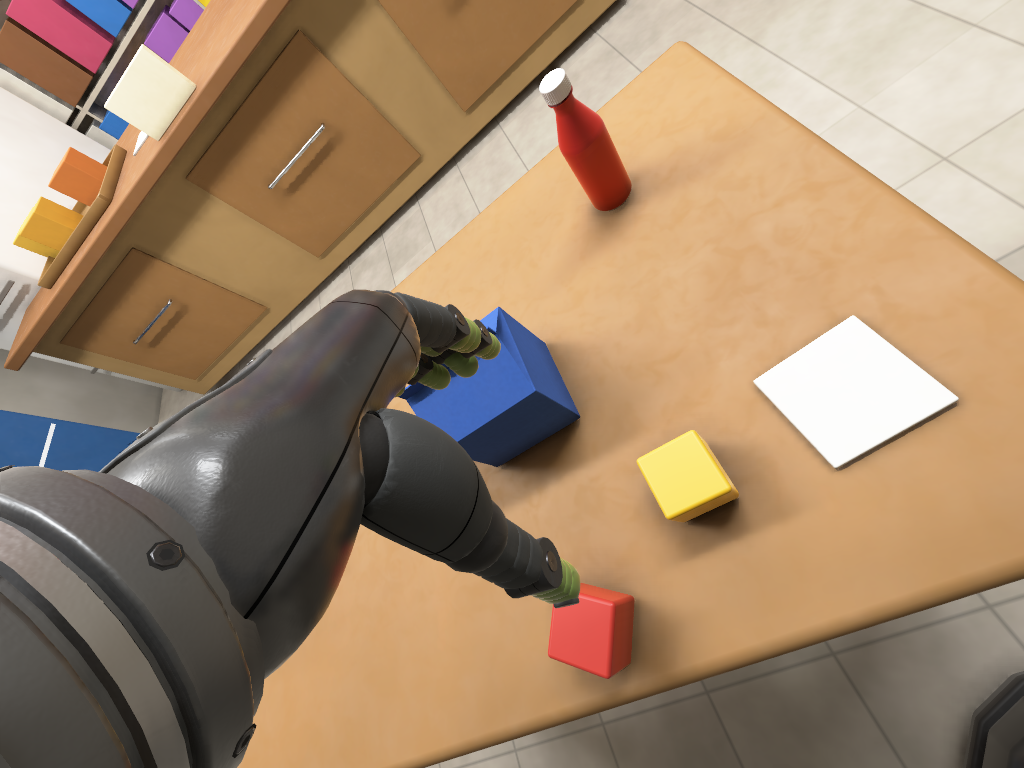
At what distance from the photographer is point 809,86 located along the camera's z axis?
1359 mm

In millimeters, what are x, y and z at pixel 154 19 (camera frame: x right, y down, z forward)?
(-2551, -2601, 3005)

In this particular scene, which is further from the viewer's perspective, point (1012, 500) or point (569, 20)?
point (569, 20)

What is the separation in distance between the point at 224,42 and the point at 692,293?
2.169 meters

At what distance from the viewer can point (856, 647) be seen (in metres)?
0.919

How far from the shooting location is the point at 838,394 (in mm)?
367

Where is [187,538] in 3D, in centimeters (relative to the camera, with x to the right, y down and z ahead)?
(-4.7, 2.2, 6.1)

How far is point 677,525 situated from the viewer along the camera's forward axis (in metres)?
0.410

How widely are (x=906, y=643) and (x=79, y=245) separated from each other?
11.208 feet

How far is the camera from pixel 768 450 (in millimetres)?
388

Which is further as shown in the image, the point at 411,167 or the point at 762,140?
the point at 411,167

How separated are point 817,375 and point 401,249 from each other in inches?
89.97

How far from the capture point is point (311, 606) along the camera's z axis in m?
0.075

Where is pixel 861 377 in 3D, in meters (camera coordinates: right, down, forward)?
(0.300, -0.006, 0.362)

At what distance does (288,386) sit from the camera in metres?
0.086

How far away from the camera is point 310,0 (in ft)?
5.253

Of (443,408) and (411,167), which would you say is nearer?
(443,408)

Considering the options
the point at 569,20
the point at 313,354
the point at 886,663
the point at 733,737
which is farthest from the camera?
the point at 569,20

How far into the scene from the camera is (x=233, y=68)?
1611 millimetres

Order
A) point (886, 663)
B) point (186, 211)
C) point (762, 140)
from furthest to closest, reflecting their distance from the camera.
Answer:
point (186, 211) > point (886, 663) > point (762, 140)

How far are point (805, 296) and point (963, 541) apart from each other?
0.229 metres

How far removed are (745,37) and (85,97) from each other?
452.2cm

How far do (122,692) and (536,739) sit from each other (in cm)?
153.3
